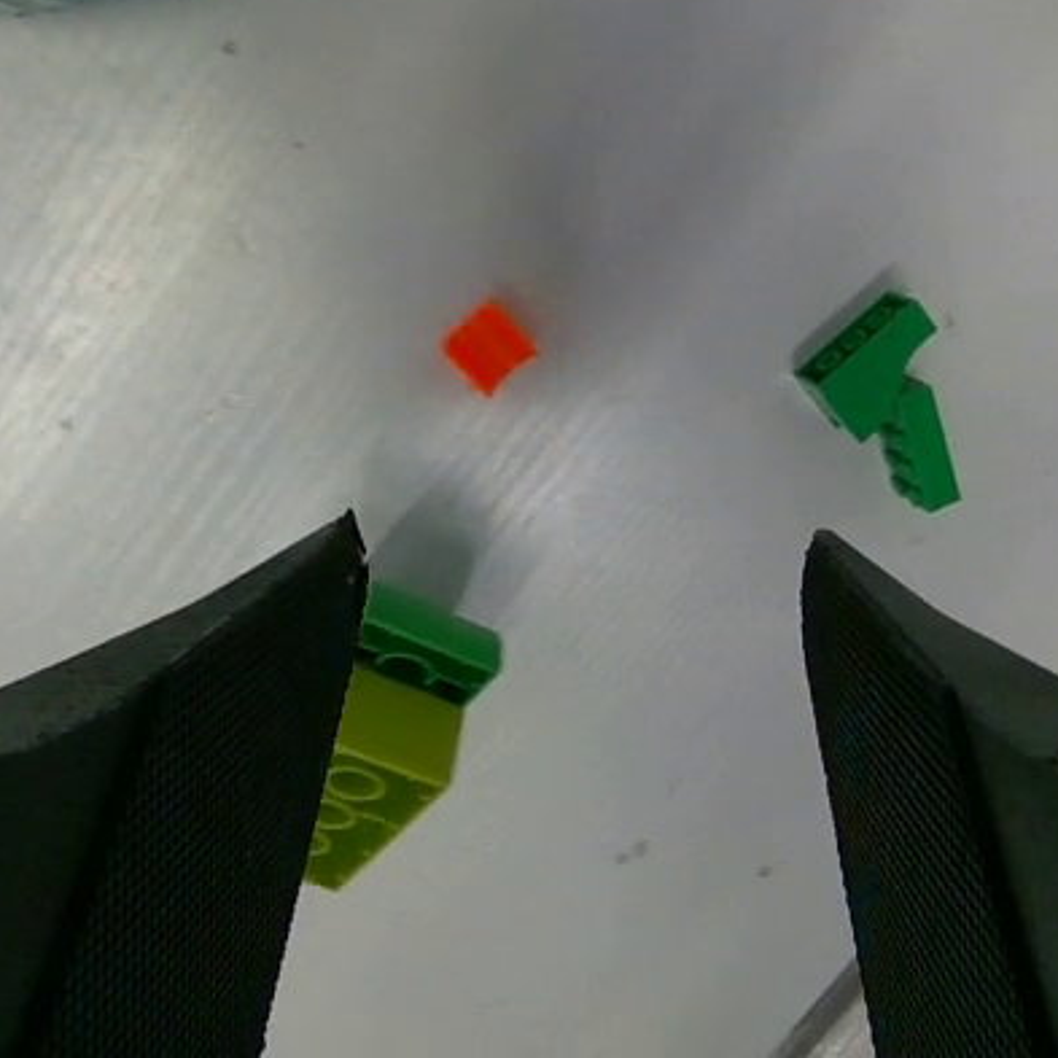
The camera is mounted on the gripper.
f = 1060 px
- In which direction, leftward or rightward from the camera, would a sideways sweep of the dark green lego seen at (x=852, y=378) bring it into contact with the tiny orange-red plastic brick seen at (x=488, y=345)?
- leftward
- Once the image is turned upside down by a half-turn rotation, is the tiny orange-red plastic brick seen at (x=488, y=345) on the left or right of the dark green lego seen at (x=852, y=378)?
- right
